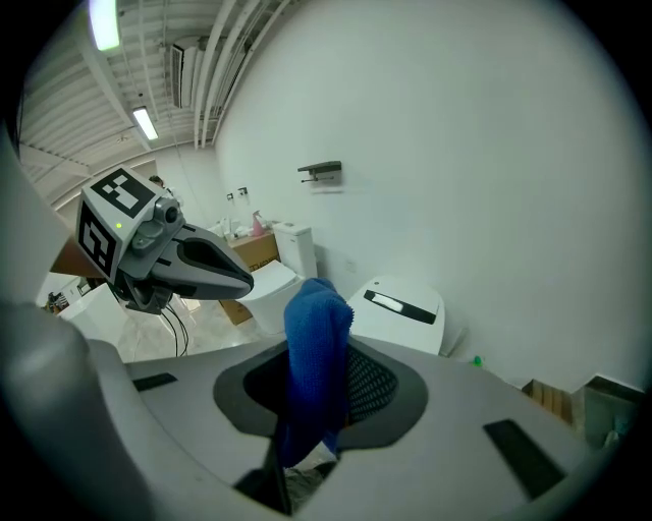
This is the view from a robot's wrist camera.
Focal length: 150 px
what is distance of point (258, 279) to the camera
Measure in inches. Approximately 42.4 inches
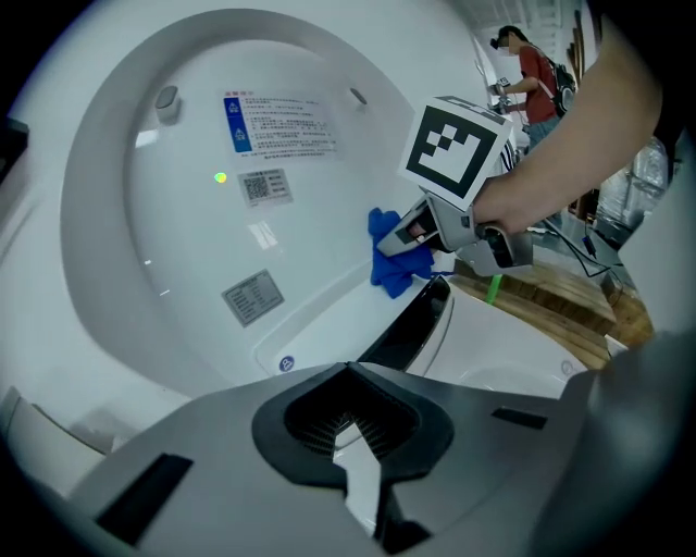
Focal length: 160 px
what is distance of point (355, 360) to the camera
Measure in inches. Approximately 6.6 inches
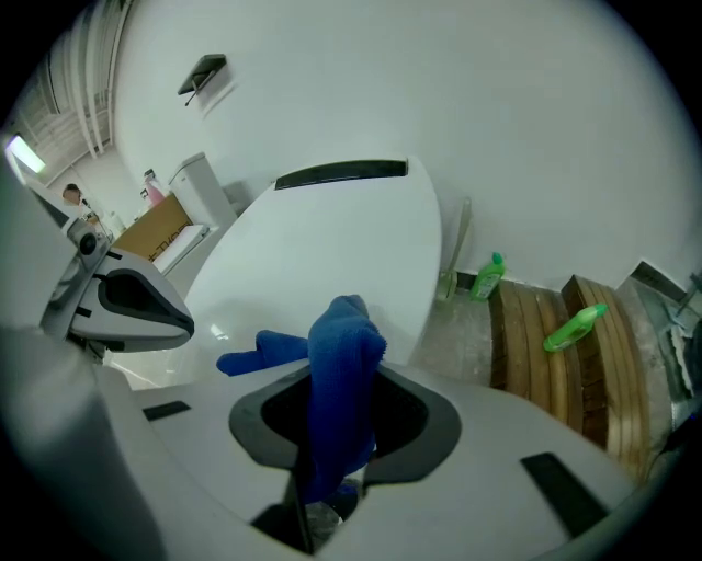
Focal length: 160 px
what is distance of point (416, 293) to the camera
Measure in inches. Approximately 5.6 inches
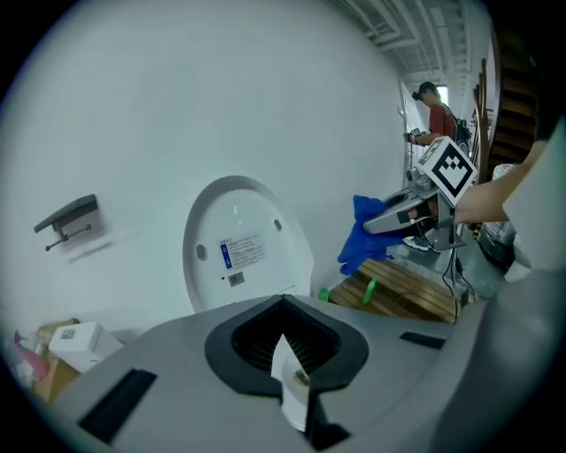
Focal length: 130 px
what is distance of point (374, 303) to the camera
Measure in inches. Approximately 32.7 inches
